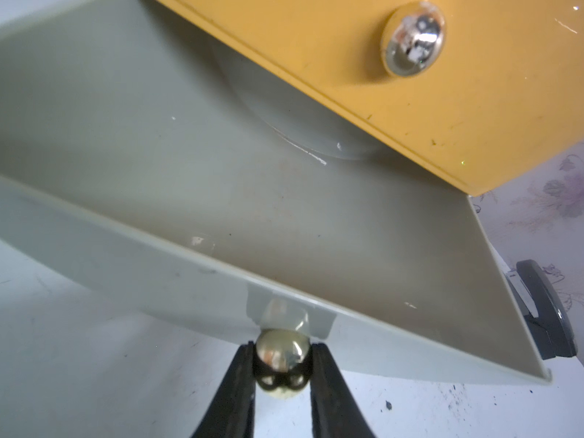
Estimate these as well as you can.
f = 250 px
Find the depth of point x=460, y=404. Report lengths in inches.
Point x=460, y=404 sits about 8.1 inches away.
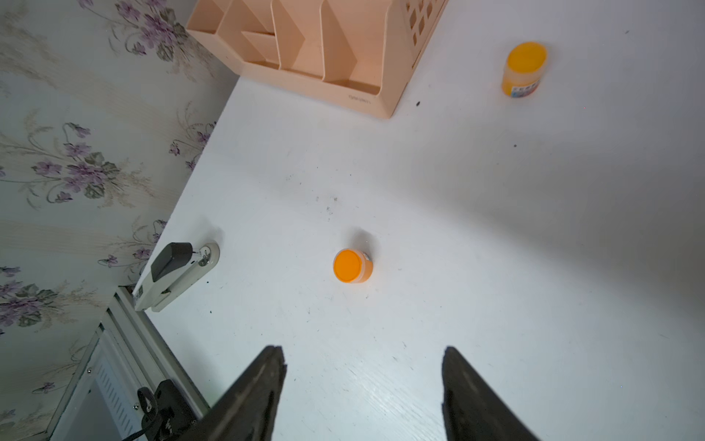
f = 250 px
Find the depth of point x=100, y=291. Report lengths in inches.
Point x=100, y=291 sits about 17.1 inches away.
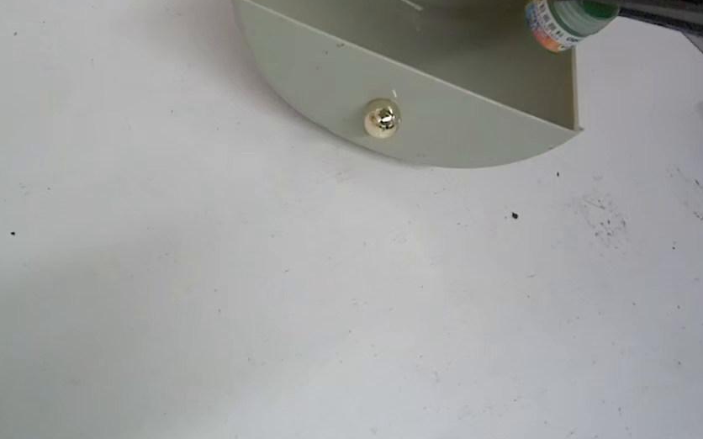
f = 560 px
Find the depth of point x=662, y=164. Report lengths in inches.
Point x=662, y=164 sits about 19.7 inches away.
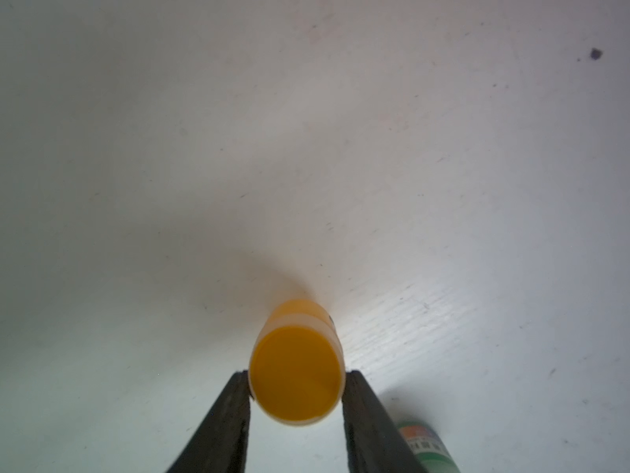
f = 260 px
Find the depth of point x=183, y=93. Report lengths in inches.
Point x=183, y=93 sits about 4.9 inches away.
